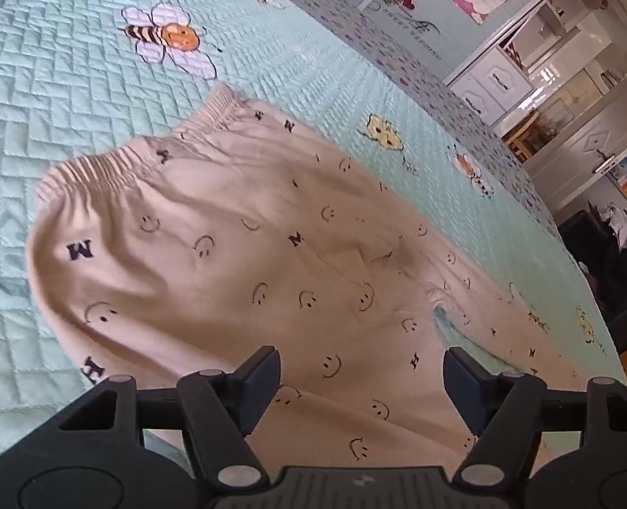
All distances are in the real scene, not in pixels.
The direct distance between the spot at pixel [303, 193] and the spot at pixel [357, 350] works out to 0.12 meters.
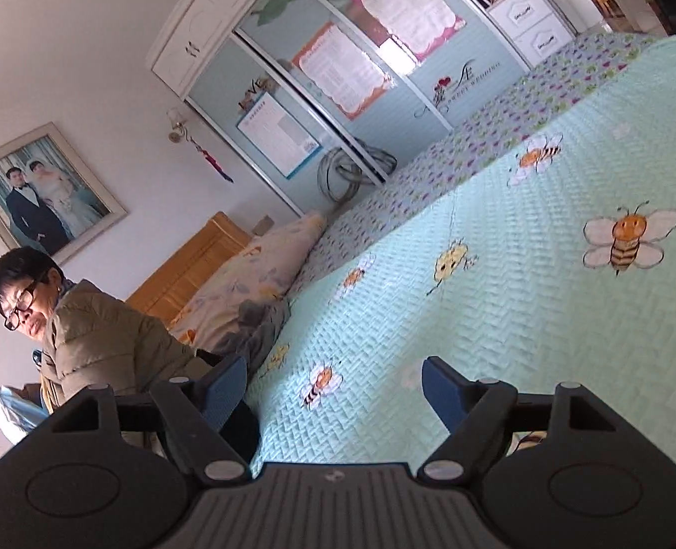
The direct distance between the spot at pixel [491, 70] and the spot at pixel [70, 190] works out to 2.81 meters.
